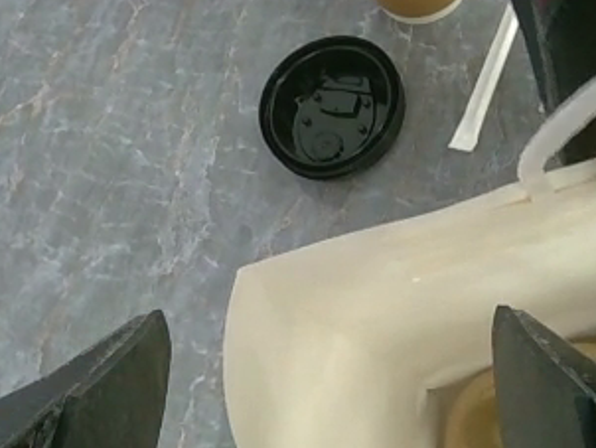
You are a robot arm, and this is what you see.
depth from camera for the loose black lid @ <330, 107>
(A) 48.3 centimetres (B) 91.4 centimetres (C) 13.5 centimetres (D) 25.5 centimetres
A
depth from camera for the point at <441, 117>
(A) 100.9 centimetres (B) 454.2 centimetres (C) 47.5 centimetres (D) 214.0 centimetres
C
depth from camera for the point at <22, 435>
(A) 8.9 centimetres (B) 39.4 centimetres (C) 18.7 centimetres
A
